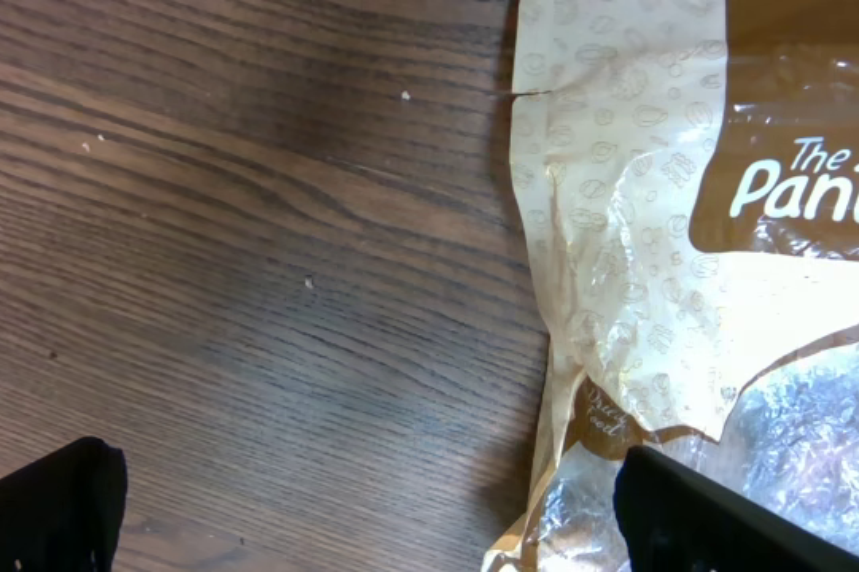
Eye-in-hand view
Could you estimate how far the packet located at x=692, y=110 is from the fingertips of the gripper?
Close to 4.1 in.
